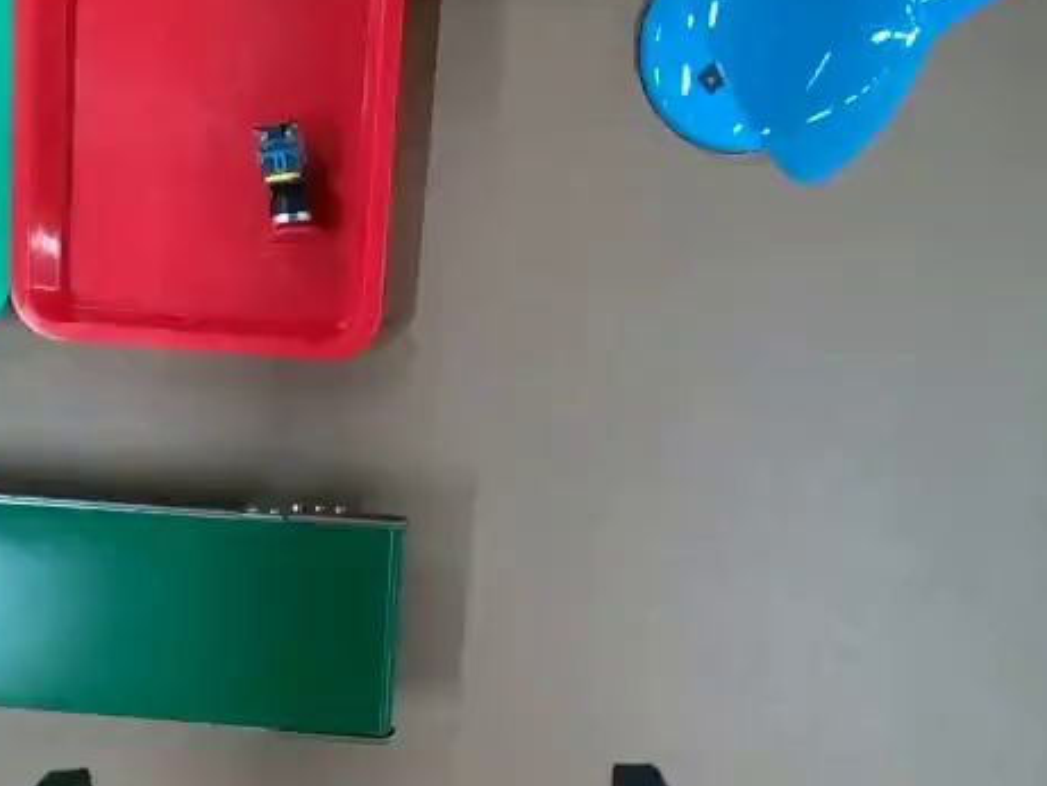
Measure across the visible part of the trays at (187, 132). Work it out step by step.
Physical size: about 26.3 cm
Opposite edges: (14, 129), (396, 137)
Apparent size = sqrt((396 - 14)^2 + (137 - 129)^2) = 382 px
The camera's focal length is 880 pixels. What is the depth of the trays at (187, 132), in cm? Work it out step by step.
Distance = focal length * physical size / apparent size = 880 * 26.3 / 382 = 60.6 cm
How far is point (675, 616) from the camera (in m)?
0.669
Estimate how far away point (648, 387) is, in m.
0.645
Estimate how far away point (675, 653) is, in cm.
67.3
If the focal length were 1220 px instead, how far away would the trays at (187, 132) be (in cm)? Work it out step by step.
Distance = focal length * physical size / apparent size = 1220 * 26.3 / 382 = 84.0 cm
